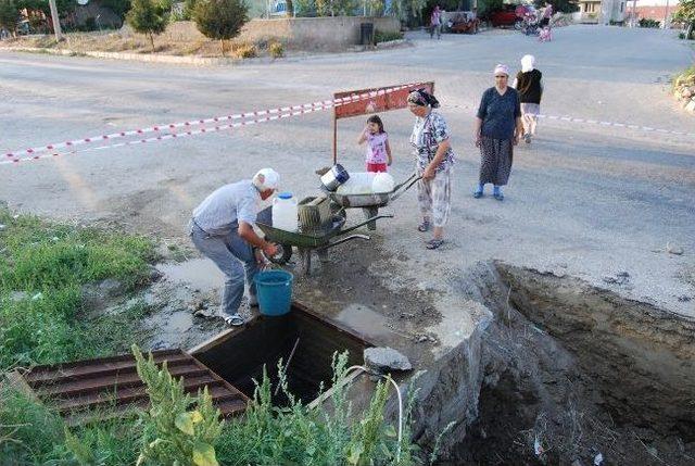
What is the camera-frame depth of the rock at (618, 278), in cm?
553.9
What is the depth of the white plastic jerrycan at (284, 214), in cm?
546.1
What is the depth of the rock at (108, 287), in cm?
567.6
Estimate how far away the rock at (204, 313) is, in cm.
522.3
